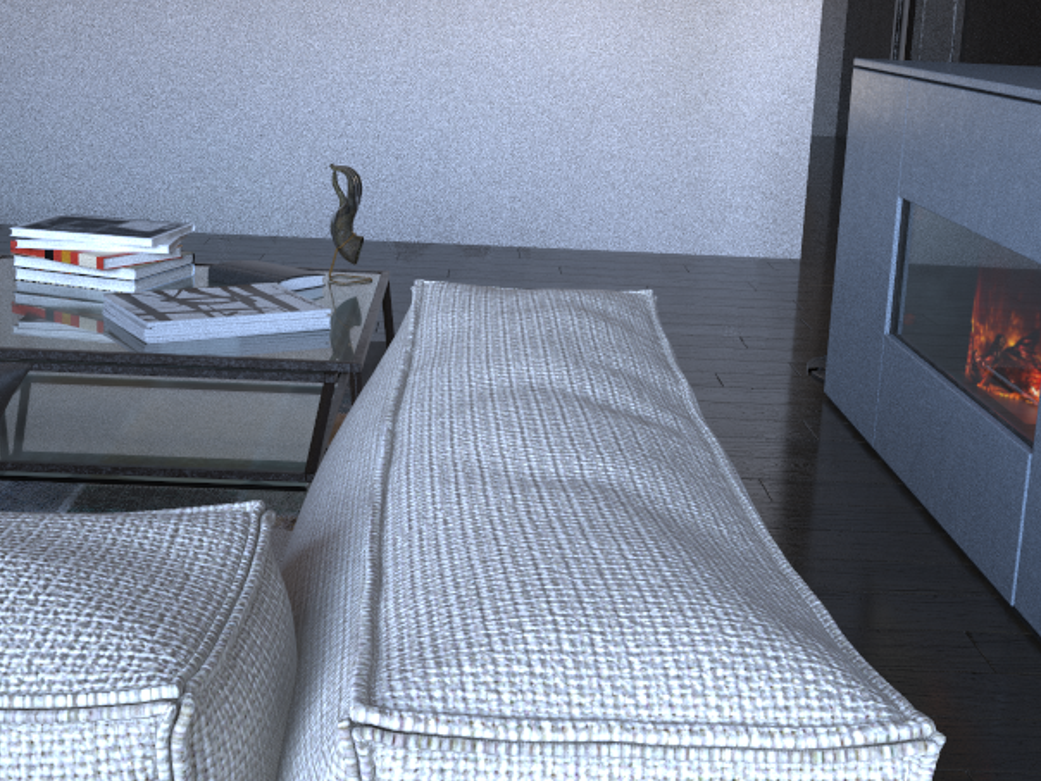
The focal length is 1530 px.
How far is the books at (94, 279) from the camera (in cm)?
279.3
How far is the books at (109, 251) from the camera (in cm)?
277.8
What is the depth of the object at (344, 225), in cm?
286.2
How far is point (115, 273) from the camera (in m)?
2.778
